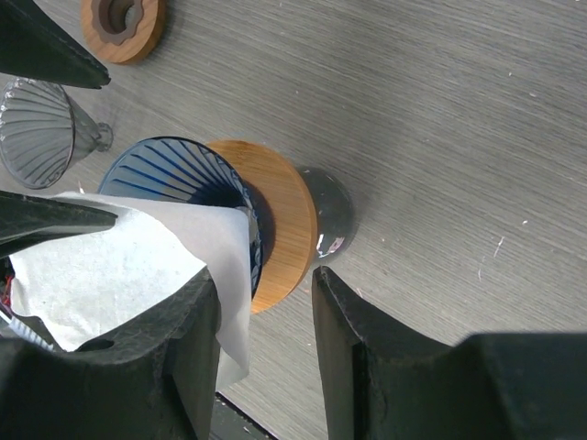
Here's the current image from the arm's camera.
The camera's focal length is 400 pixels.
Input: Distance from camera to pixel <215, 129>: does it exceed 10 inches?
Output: Yes.
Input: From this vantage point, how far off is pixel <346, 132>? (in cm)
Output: 33.9 centimetres.
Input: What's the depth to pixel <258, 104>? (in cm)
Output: 36.5 centimetres.
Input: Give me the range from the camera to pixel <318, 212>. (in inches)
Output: 13.9 inches.
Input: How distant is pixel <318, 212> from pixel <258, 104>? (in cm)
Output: 11.5 centimetres.
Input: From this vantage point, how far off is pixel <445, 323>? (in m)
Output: 0.325 metres.
